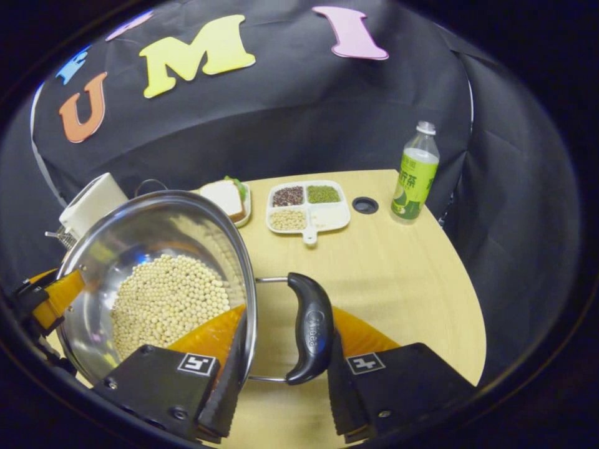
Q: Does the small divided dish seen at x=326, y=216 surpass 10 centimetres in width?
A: Yes
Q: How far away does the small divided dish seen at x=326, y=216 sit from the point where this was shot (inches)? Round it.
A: 15 inches
